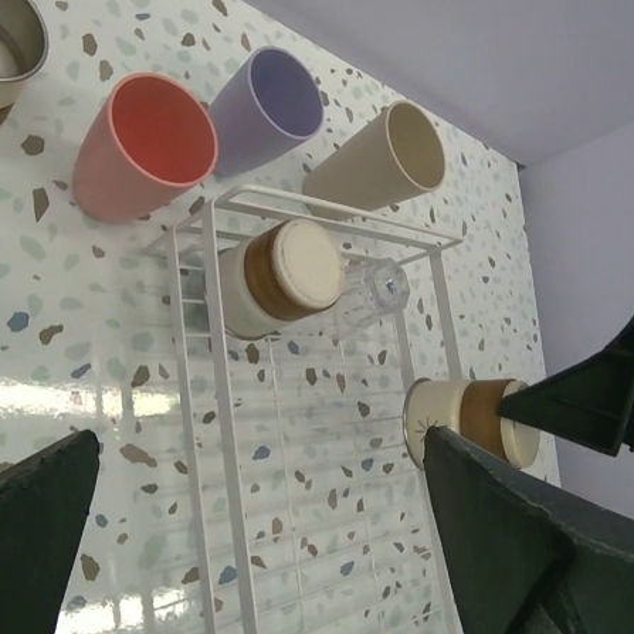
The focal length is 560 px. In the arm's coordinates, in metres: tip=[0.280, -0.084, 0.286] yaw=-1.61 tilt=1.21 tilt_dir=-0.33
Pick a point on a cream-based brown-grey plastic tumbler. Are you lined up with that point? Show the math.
Cream-based brown-grey plastic tumbler: pixel (389, 163)
Where the gripper would land if it went straight down: (12, 469)
Gap right in the picture ~ 0.245 m
Gap up in the picture ~ 0.266 m
Picture right, in the arm's axes = (cos(yaw), sin(yaw)) = (cos(-1.61), sin(-1.61)) = (-0.039, -0.999)
Picture up, in the arm's axes = (-sin(yaw), cos(yaw)) = (0.999, -0.039)
Move = gap right * picture right + gap up * picture up = 0.245 * (-0.039, -0.999) + 0.266 * (0.999, -0.039) = (0.256, -0.255) m
Target = tip + move = (0.280, -0.084) + (0.256, -0.255) = (0.536, -0.339) m
Length of the move = sqrt(0.256**2 + (-0.255)**2) = 0.361 m
Lined up (within 0.02 m)? 0.361 >= 0.02, so no
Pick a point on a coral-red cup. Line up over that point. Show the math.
Coral-red cup: pixel (149, 148)
Where the gripper would land if it went straight down: (12, 469)
Gap right in the picture ~ 0.052 m
Gap up in the picture ~ 0.231 m
Picture right, in the arm's axes = (cos(yaw), sin(yaw)) = (cos(-1.61), sin(-1.61)) = (-0.039, -0.999)
Picture up, in the arm's axes = (-sin(yaw), cos(yaw)) = (0.999, -0.039)
Move = gap right * picture right + gap up * picture up = 0.052 * (-0.039, -0.999) + 0.231 * (0.999, -0.039) = (0.229, -0.061) m
Target = tip + move = (0.280, -0.084) + (0.229, -0.061) = (0.509, -0.145) m
Length of the move = sqrt(0.229**2 + (-0.061)**2) = 0.237 m
Lined up before the move (within 0.02 m)? 0.237 >= 0.02, so no
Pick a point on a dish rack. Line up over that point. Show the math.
Dish rack: pixel (314, 516)
Where the gripper would land if it went straight down: (12, 469)
Gap right in the picture ~ 0.264 m
Gap up in the picture ~ -0.035 m
Picture right, in the arm's axes = (cos(yaw), sin(yaw)) = (cos(-1.61), sin(-1.61)) = (-0.039, -0.999)
Picture up, in the arm's axes = (-sin(yaw), cos(yaw)) = (0.999, -0.039)
Move = gap right * picture right + gap up * picture up = 0.264 * (-0.039, -0.999) + (-0.035) * (0.999, -0.039) = (-0.045, -0.262) m
Target = tip + move = (0.280, -0.084) + (-0.045, -0.262) = (0.235, -0.346) m
Length of the move = sqrt((-0.045)**2 + (-0.262)**2) = 0.266 m
Lined up before the move (within 0.02 m)? 0.266 >= 0.02, so no
